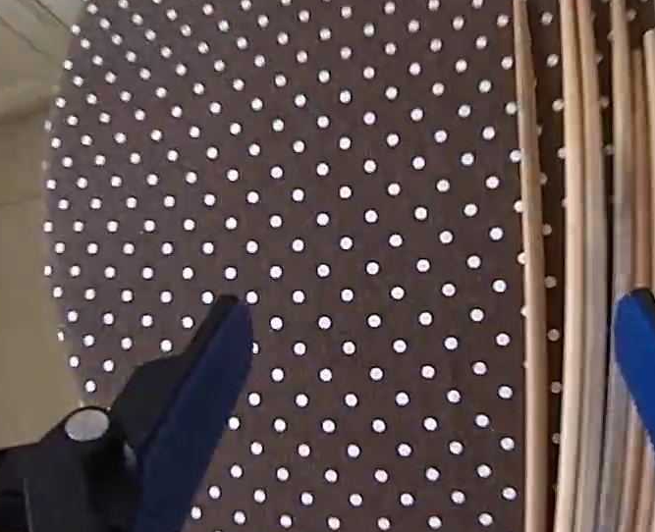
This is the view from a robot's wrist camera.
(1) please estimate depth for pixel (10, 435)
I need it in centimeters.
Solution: The camera is 100.9 centimeters from pixel (10, 435).
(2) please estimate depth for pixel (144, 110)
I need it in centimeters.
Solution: The camera is 23.5 centimeters from pixel (144, 110).
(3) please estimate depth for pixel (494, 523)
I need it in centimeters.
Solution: The camera is 19.1 centimeters from pixel (494, 523).
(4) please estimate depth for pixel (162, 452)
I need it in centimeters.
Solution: The camera is 8.3 centimeters from pixel (162, 452).
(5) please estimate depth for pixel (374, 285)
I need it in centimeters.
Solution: The camera is 20.8 centimeters from pixel (374, 285).
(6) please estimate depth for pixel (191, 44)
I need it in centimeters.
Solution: The camera is 23.3 centimeters from pixel (191, 44).
